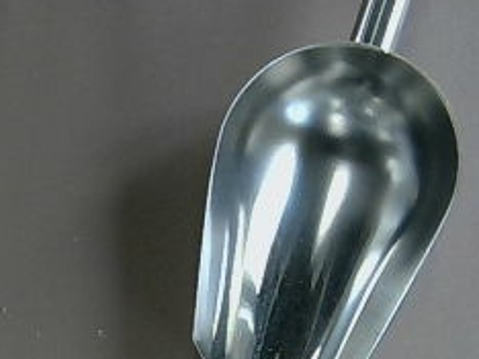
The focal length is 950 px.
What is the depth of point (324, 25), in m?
0.429
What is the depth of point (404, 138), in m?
0.383
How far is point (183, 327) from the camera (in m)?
0.410
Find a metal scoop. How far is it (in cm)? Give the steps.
Pixel: (334, 158)
Opposite edges: (242, 91), (453, 134)
Size in the image = √((453 − 242)² + (134 − 91)²) = 215 px
True size ≈ 8.4 cm
Depth = focal length × true size / size in the image = 950 × 8.4 / 215 = 37.1 cm
